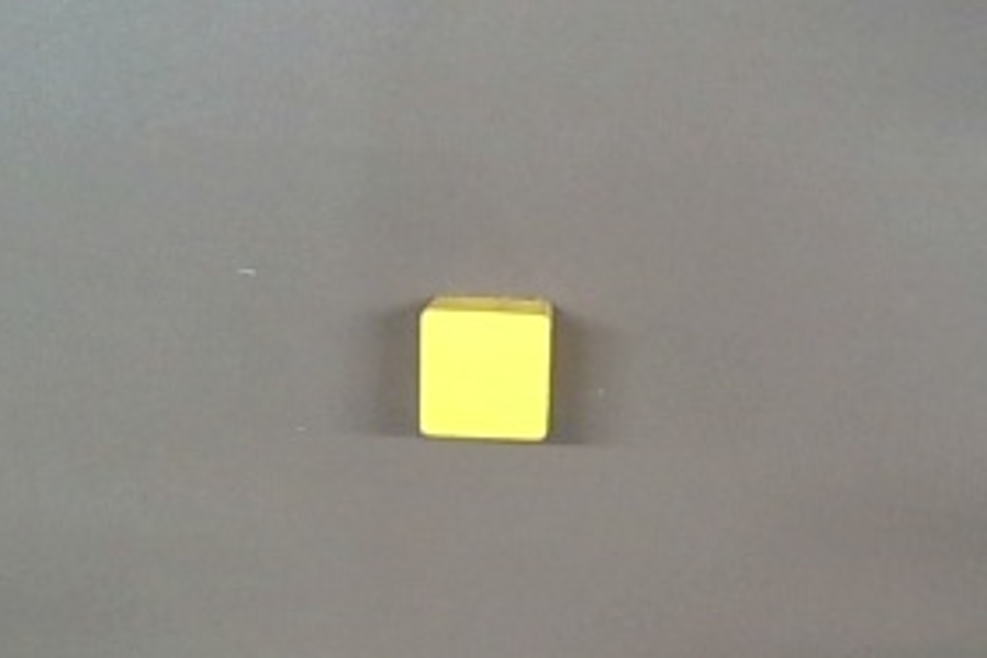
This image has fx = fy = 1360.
What width must the gripper clear to close on the block at (481, 348)? 5.0 centimetres
